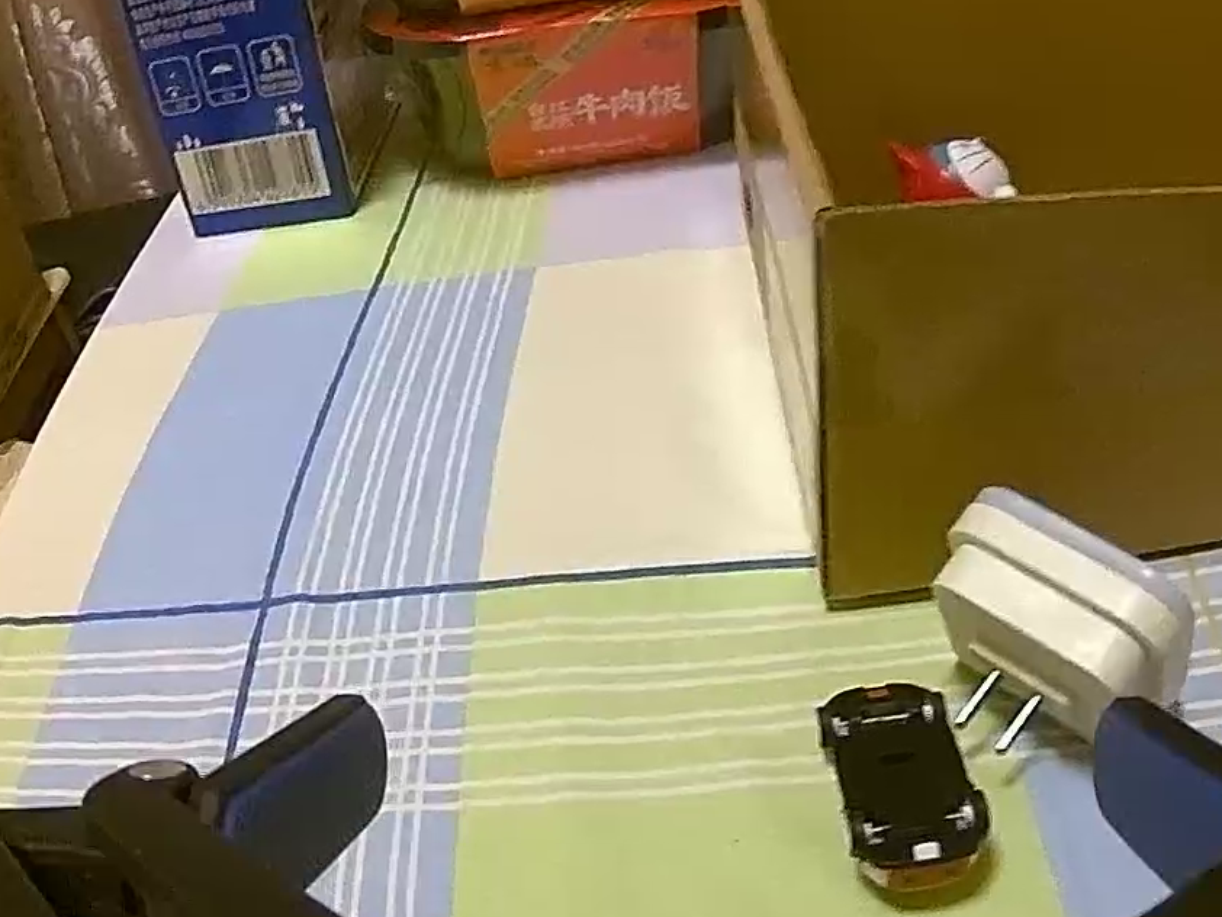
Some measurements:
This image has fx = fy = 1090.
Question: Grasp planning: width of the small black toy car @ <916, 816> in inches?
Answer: around 1.2 inches

